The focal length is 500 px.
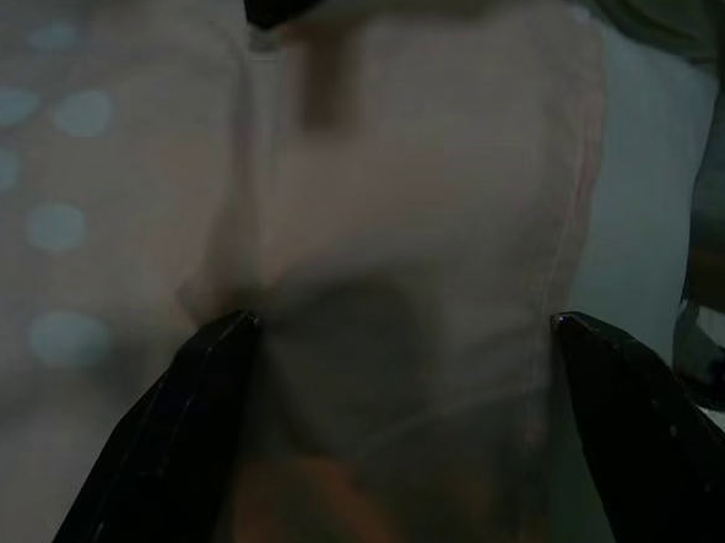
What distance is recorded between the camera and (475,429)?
10.2cm

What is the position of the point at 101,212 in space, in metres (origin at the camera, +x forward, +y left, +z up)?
(0.107, 0.055, 0.012)

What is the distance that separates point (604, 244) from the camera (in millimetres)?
119

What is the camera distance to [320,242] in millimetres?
109

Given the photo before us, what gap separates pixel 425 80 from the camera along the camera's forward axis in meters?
0.117

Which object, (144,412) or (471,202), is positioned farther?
(471,202)

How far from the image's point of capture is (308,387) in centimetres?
10.5

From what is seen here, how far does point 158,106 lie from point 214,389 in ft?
0.222

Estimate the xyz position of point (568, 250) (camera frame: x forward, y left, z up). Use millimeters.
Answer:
(114, -47, 5)

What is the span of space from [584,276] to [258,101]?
0.085 m

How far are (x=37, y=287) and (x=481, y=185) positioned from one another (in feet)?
0.310

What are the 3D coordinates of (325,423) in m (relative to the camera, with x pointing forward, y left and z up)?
(0.103, 0.008, -0.031)

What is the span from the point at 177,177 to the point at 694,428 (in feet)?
0.346

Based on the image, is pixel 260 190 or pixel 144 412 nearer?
pixel 144 412

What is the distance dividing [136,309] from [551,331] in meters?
0.088

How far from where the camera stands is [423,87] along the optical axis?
4.58 inches

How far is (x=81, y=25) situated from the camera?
120 millimetres

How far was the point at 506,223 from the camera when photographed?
0.110m

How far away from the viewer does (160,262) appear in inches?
4.16

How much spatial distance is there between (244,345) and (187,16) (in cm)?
8.2
